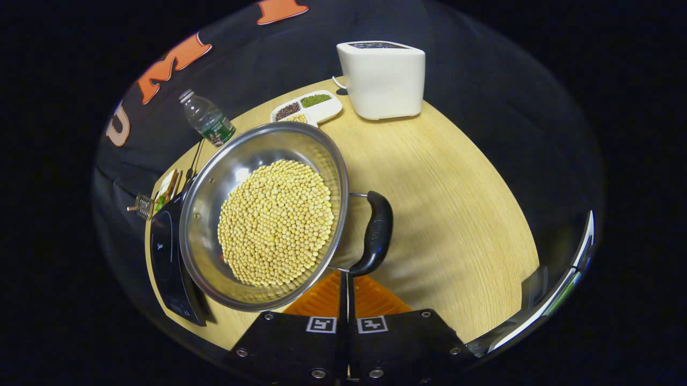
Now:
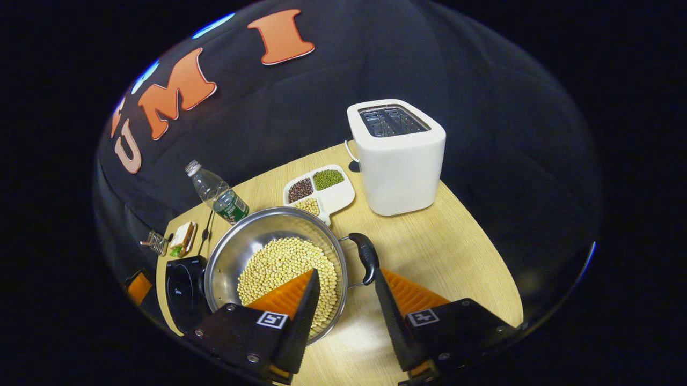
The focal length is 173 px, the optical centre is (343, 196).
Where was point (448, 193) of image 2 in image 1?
[433, 109]
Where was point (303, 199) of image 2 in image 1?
[290, 115]
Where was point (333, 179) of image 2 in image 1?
[321, 99]
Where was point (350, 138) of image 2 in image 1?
[338, 74]
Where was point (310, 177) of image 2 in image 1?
[298, 101]
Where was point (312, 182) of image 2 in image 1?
[299, 104]
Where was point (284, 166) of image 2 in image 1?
[271, 101]
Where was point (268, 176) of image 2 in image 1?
[255, 110]
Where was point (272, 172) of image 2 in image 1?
[259, 107]
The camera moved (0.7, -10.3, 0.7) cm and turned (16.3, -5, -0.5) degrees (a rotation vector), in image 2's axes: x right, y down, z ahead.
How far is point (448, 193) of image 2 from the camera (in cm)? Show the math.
Same point in image 1: (433, 109)
Lens distortion: too large to triangulate
Depth ≈ 28.6 cm
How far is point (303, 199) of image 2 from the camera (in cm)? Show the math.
Same point in image 1: (290, 115)
Lens distortion: too large to triangulate
Depth ≈ 37.0 cm
